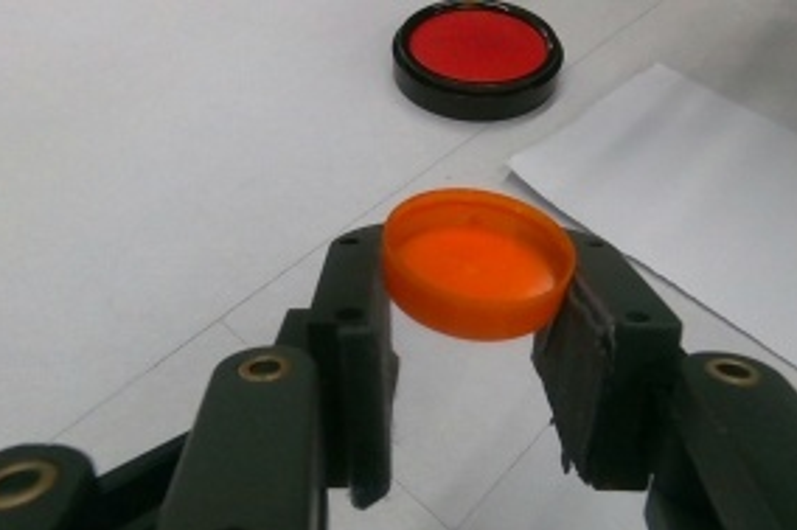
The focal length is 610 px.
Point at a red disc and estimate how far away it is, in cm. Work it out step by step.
Location: (475, 46)
Edge pixels: (411, 46), (545, 46)
Apparent size = 545 − 411 = 134 px
Real size ≈ 5.5 cm
Distance = focal length × real size / apparent size = 610 × 5.5 / 134 = 25.0 cm
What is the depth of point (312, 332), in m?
0.08
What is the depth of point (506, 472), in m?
0.16
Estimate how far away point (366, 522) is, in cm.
14.7
